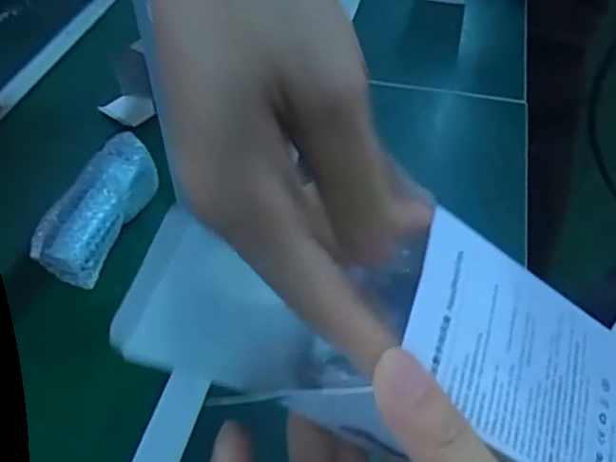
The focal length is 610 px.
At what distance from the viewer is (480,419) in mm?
197

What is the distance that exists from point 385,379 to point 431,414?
16 mm

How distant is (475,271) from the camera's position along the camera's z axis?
21.6 centimetres

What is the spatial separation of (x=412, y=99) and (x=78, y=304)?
1.941 feet

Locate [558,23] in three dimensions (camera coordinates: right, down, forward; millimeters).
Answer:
(516, -428, 1249)

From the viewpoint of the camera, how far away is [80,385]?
0.610m

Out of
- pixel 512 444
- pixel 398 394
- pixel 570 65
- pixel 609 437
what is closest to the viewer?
pixel 398 394

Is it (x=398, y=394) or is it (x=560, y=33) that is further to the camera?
(x=560, y=33)

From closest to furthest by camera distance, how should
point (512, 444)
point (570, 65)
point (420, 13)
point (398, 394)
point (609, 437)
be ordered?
point (398, 394) < point (512, 444) < point (609, 437) < point (420, 13) < point (570, 65)

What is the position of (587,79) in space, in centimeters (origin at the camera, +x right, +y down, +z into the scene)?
(59.0, -32.1, 128.1)

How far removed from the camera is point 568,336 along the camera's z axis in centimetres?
23.3

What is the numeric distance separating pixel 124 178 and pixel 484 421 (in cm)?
57.0

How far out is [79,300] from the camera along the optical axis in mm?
670

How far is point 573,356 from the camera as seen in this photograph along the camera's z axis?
0.231 meters

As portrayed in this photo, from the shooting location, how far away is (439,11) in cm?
114.2

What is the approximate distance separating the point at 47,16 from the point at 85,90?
103 millimetres

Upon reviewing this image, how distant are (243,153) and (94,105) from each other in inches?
29.04

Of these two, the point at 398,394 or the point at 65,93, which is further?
the point at 65,93

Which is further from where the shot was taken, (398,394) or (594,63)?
(594,63)

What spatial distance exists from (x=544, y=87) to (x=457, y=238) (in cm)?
113.4

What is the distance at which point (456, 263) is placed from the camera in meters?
0.213

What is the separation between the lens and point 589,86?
1292 millimetres

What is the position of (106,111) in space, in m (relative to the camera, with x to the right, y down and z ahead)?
(-0.278, -0.165, 0.838)
